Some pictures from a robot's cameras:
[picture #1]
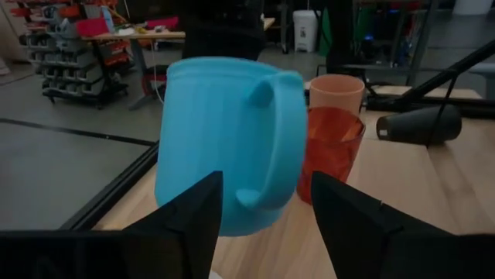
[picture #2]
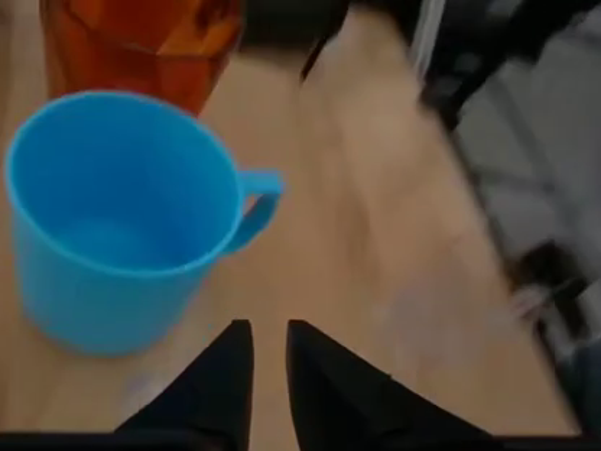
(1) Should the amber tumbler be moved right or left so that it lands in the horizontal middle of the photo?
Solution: Right.
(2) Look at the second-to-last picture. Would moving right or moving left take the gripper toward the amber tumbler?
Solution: Right.
